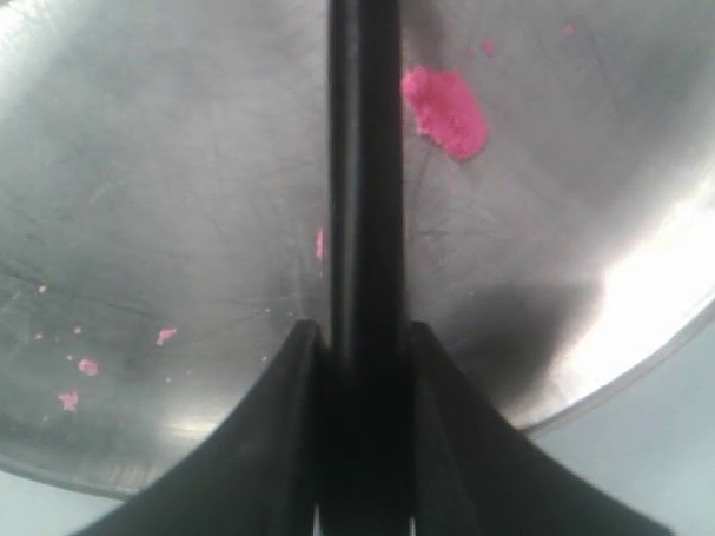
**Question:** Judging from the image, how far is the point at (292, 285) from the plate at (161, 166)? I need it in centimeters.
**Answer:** About 3.9 cm

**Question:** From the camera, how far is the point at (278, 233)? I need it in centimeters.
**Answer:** About 13.0 cm

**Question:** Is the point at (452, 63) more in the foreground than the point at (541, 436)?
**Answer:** Yes

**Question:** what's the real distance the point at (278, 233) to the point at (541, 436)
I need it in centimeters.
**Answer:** About 8.0 cm

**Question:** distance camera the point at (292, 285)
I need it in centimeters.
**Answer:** About 13.3 cm

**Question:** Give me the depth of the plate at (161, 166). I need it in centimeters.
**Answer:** About 12.8 cm

